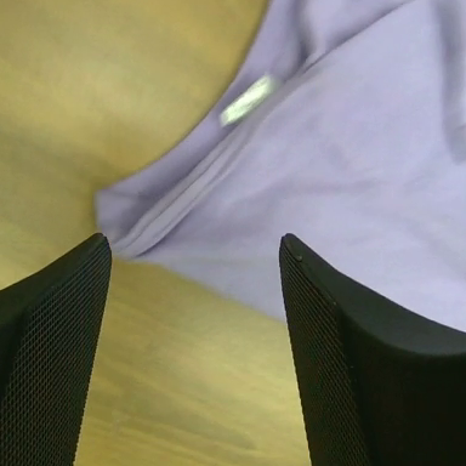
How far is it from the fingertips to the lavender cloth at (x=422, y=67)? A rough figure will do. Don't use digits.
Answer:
Eight inches.
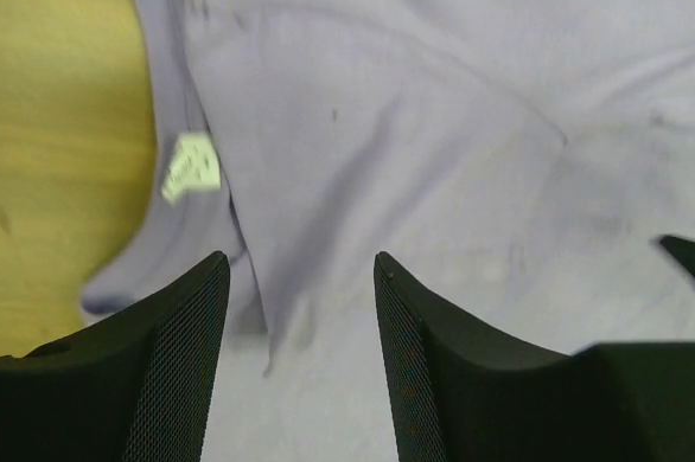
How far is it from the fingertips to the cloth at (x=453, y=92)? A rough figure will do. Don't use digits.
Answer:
Six inches.
